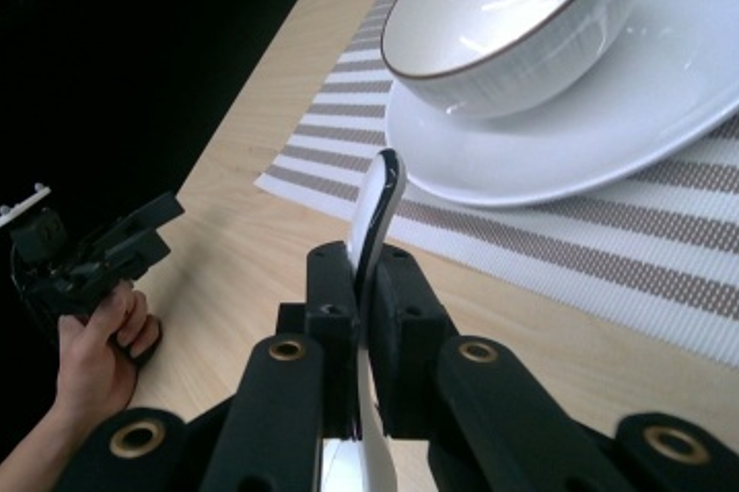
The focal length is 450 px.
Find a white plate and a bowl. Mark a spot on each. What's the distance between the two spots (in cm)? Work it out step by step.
White plate: pixel (661, 91), depth ≈ 18.7 cm
Bowl: pixel (517, 56), depth ≈ 17.4 cm
Difference in the image plane ≈ 6.8 cm
Depth difference = 18.7 - 17.4 = 1.3 cm
Total distance = √(difference in the image plane² + depth difference²) = √(6.8² + 1.3²) = 6.9 cm
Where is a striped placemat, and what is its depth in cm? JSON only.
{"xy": [630, 250], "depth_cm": 17.4}
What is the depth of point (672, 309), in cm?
15.7
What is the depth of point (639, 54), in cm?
20.6
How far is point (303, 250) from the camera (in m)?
0.323
